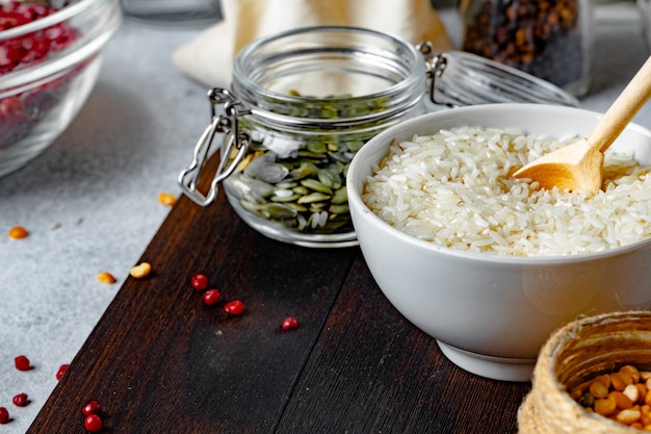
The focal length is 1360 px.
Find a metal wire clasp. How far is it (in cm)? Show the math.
Position in the image: (226, 148)
Endpoints: (197, 203), (234, 97)
Size in pixels = √((234 − 197)² + (203 − 97)²) = 112 px
Real size ≈ 5.1 cm
Distance = focal length × real size / size in pixels = 1360 × 5.1 / 112 = 61.9 cm
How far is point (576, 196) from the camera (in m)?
0.543
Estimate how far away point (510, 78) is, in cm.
69.7
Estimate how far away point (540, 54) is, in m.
0.746
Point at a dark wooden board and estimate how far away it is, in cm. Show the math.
Position in the image: (261, 357)
Endpoints: (95, 328), (527, 386)
Size in pixels = √((527 − 95)² + (386 − 328)²) = 436 px
Real size ≈ 18.0 cm
Distance = focal length × real size / size in pixels = 1360 × 18.0 / 436 = 56.1 cm
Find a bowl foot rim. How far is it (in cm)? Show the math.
Position in the image: (489, 364)
Endpoints: (441, 351), (530, 374)
Size in pixels = √((530 − 441)² + (374 − 351)²) = 92 px
Real size ≈ 3.7 cm
Distance = focal length × real size / size in pixels = 1360 × 3.7 / 92 = 54.7 cm
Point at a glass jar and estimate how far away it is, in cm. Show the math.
Position in the image: (329, 121)
Endpoints: (182, 183), (525, 74)
Size in pixels = √((525 − 182)² + (183 − 74)²) = 360 px
Real size ≈ 16.3 cm
Distance = focal length × real size / size in pixels = 1360 × 16.3 / 360 = 61.6 cm
